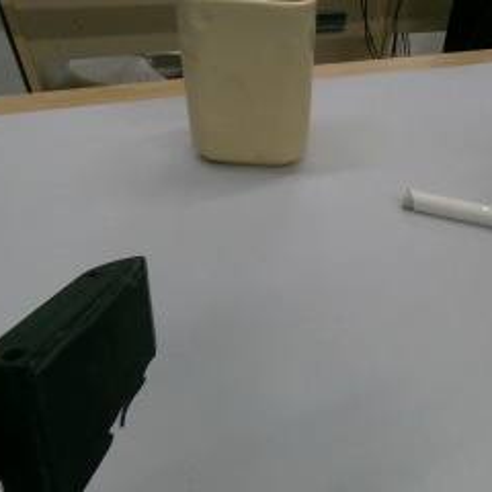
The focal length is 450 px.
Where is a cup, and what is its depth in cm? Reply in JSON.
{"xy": [244, 37], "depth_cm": 25.7}
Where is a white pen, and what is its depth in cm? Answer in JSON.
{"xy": [447, 208], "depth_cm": 29.1}
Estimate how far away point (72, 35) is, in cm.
122.5
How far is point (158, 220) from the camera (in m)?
0.273
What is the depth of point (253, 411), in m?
0.183
